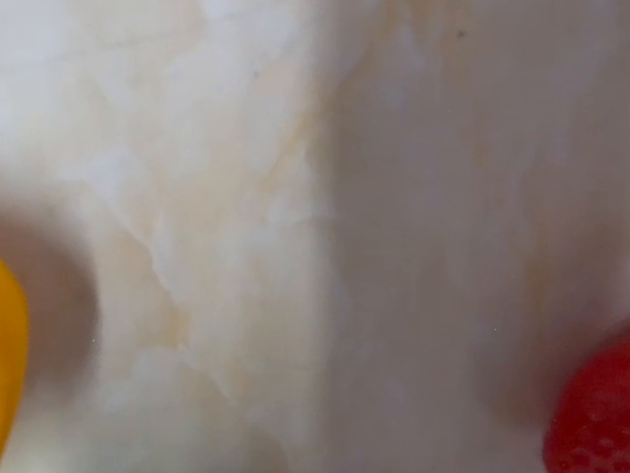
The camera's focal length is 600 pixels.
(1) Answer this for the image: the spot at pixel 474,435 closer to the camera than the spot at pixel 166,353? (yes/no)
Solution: no
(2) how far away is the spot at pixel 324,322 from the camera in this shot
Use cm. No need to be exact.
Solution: 9
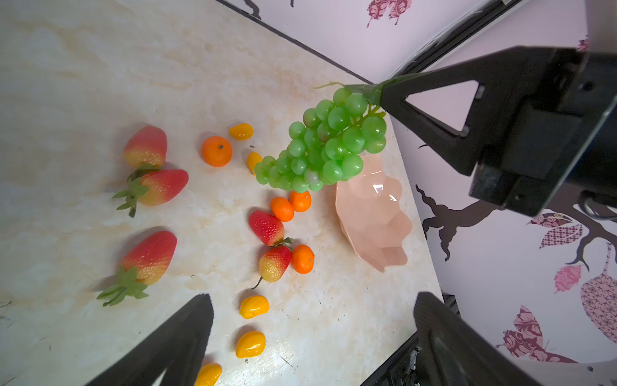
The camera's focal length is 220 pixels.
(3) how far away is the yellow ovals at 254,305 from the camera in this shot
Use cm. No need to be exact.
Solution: 28
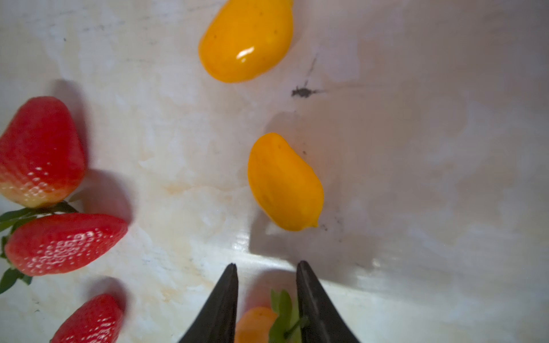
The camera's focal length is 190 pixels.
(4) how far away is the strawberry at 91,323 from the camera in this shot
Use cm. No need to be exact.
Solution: 13
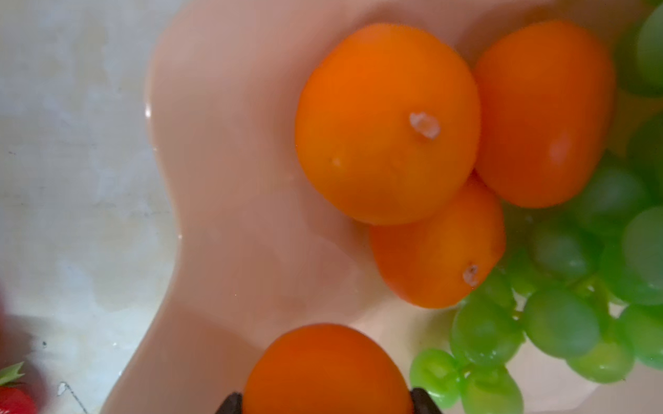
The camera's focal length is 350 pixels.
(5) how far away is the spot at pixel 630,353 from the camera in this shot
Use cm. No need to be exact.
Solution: 10
